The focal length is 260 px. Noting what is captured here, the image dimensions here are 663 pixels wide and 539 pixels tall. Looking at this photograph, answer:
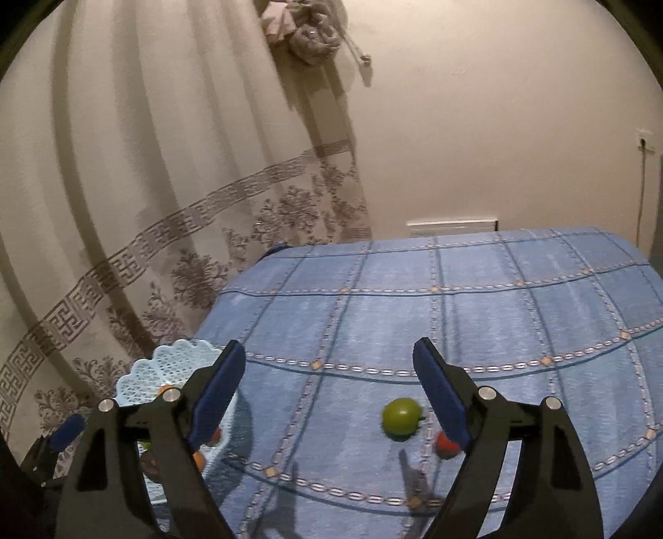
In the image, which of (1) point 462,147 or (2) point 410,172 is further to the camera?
(2) point 410,172

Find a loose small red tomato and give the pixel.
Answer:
(444,445)

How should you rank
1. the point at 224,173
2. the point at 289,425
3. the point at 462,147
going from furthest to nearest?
the point at 462,147 → the point at 224,173 → the point at 289,425

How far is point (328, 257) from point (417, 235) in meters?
0.739

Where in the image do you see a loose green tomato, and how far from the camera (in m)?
[401, 416], 0.178 m

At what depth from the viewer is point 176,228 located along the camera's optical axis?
40.7 cm

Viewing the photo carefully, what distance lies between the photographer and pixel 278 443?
201mm

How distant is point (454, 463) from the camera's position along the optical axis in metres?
0.146

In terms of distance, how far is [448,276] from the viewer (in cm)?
34.1

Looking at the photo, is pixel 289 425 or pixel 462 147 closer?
pixel 289 425

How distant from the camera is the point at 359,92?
32.82 inches

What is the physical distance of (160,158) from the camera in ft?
1.120

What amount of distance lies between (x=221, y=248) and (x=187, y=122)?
0.875ft

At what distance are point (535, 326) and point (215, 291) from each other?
521 millimetres

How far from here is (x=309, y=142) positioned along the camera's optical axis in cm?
86.3

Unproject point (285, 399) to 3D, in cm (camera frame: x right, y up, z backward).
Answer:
(-4.7, -13.2, -24.5)

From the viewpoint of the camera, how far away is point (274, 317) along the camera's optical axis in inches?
14.20

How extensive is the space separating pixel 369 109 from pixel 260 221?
0.677 metres

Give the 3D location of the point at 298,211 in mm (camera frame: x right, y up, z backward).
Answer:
(-87, 176, -700)
